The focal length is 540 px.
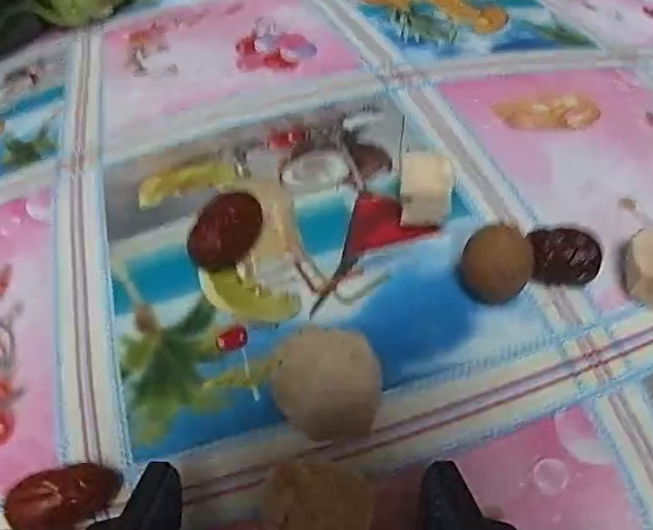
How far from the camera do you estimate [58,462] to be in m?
0.130

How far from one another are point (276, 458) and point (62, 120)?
0.655ft

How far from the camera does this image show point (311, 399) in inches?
4.81

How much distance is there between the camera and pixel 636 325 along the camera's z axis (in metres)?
0.151

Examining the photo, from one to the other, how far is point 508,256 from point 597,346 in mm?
40

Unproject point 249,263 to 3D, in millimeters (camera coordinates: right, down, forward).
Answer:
(-25, -1, 171)

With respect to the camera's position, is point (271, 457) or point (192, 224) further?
point (192, 224)

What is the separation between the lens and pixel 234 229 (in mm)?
165

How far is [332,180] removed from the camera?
19.3 cm

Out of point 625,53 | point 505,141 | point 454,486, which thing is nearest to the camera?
point 454,486

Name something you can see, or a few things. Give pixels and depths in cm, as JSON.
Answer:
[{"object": "tan round fruit", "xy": [318, 510], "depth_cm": 10.8}, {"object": "pale cut chunk", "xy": [426, 187], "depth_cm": 16.3}, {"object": "small brown round fruit", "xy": [494, 260], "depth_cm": 14.6}, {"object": "dark wrinkled date", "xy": [565, 253], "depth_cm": 15.1}, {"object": "dark red date", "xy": [61, 498], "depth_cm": 11.2}]

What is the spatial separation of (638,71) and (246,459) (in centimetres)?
28.2

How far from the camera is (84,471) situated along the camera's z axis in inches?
4.65

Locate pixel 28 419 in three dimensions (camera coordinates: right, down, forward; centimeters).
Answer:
(-9.0, 4.4, 13.8)

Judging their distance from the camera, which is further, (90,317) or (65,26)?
(65,26)

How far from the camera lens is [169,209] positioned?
0.189 meters

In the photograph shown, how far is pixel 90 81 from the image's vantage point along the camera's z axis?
10.14 inches

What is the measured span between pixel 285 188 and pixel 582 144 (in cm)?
12.7
